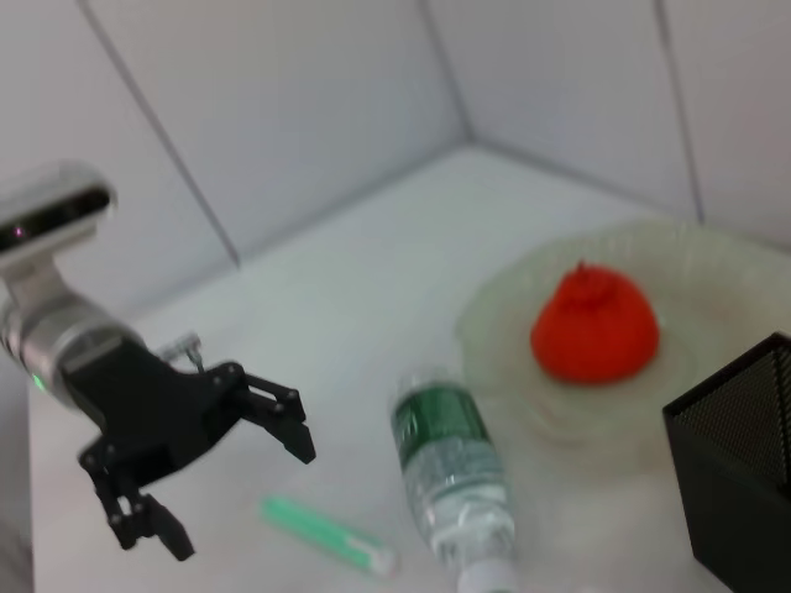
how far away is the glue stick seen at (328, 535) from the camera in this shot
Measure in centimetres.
Roughly 47.4cm.

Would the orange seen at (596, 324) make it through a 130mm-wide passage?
Yes.

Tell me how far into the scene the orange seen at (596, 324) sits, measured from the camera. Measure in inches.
Roughly 19.5in.

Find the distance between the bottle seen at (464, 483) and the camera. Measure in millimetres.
Roughly 412mm.

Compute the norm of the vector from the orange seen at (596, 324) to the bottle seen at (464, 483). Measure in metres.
Roughly 0.151m.

